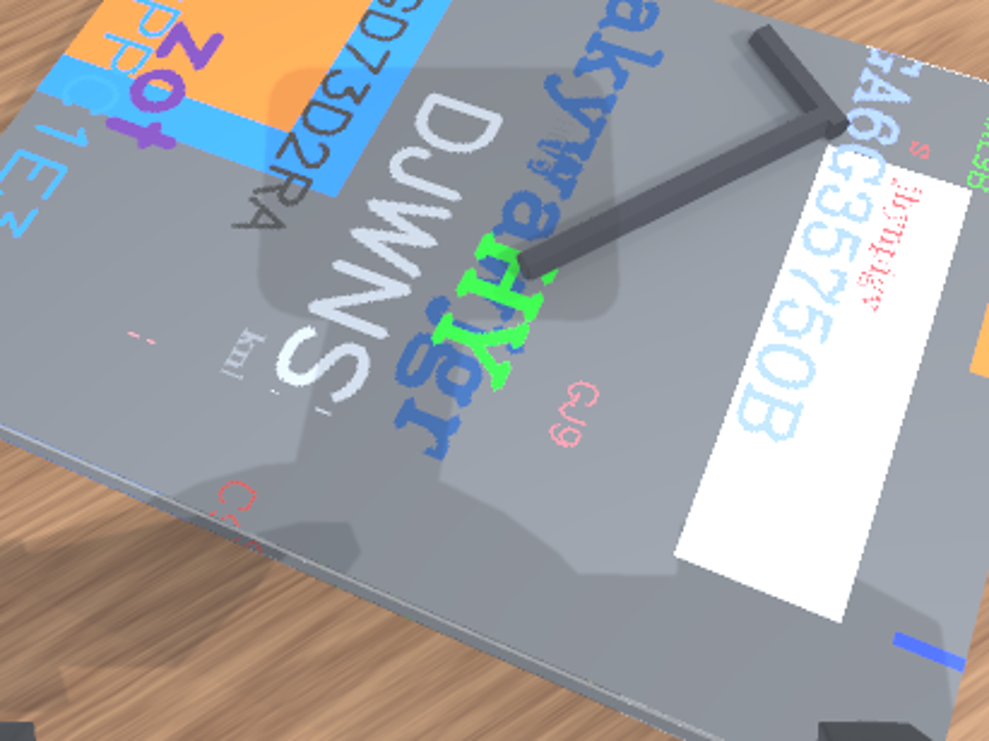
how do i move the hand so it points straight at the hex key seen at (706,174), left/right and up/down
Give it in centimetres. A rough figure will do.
4 to the right, 3 up
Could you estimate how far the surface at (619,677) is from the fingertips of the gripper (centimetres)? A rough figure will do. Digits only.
7
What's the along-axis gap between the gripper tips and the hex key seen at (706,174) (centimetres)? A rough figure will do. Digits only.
11
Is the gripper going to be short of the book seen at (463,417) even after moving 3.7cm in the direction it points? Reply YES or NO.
YES
